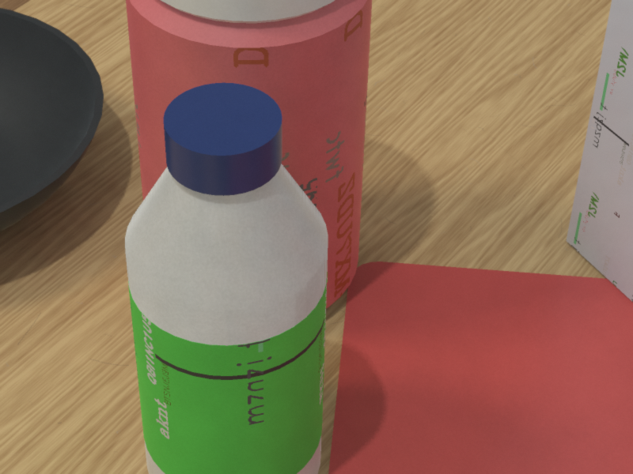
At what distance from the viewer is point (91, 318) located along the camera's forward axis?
1.604 feet

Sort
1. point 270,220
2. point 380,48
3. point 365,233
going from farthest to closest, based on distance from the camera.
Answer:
point 380,48, point 365,233, point 270,220

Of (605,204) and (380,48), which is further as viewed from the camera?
(380,48)

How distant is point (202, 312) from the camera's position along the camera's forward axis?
36.4 cm

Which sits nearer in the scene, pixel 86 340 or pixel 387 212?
pixel 86 340

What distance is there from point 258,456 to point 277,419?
0.048 ft

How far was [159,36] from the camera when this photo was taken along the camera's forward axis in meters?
0.408

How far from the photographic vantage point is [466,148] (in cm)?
56.2

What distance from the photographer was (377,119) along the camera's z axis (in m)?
0.575

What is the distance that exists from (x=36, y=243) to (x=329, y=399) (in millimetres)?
130

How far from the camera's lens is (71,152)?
523 mm

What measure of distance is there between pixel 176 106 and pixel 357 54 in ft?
0.278

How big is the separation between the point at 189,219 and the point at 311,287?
0.129 feet

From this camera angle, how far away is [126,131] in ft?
1.857

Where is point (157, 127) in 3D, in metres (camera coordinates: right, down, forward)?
(-0.049, -0.034, 0.434)

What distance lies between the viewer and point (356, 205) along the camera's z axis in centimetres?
47.3

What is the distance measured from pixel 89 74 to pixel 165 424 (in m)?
0.178

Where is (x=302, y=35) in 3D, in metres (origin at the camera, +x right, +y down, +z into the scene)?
(-0.004, -0.058, 0.402)

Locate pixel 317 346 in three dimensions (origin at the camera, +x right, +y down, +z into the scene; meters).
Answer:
(0.000, 0.031, 0.396)

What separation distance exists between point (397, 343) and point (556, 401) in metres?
0.057

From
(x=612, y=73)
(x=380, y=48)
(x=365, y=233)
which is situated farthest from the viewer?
(x=380, y=48)

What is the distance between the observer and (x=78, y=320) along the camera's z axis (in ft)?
1.602
